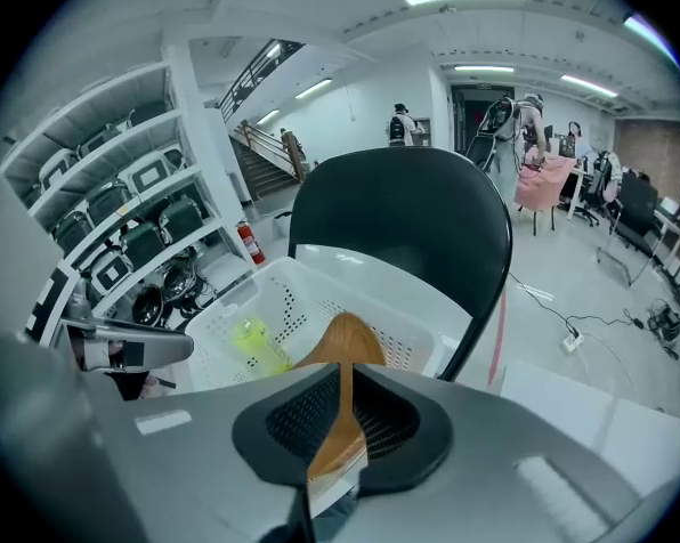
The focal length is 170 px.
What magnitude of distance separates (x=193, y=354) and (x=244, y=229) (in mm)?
1544

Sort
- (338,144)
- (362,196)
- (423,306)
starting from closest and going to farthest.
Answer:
(362,196), (423,306), (338,144)

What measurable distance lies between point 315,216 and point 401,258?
209 mm

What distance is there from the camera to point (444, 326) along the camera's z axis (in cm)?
78.3

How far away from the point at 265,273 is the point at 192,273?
51.09 inches

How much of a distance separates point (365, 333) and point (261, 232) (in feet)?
6.649

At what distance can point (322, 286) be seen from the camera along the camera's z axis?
1.007ft

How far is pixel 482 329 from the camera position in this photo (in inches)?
6.76

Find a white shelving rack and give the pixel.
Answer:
(155, 193)

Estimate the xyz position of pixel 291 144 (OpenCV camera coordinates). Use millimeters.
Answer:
(-1137, -2945, 3440)

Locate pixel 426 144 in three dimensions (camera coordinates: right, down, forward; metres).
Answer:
(1.672, -2.542, 2.762)

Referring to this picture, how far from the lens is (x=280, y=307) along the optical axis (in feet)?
1.289

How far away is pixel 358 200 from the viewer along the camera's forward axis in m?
0.286

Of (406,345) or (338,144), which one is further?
(338,144)

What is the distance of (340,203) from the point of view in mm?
315

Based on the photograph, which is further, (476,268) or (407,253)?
(407,253)

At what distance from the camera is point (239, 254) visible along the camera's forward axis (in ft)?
5.099

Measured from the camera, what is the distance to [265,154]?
4.197 meters
